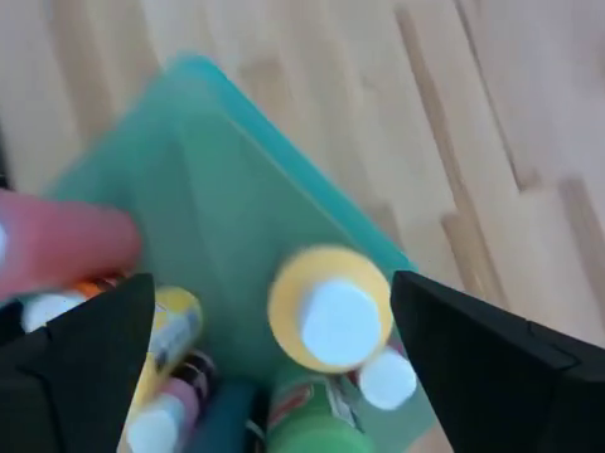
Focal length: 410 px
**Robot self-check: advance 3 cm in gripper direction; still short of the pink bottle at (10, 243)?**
yep

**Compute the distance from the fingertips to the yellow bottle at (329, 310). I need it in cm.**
I estimate 4.5 cm.

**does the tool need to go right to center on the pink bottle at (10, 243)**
nope

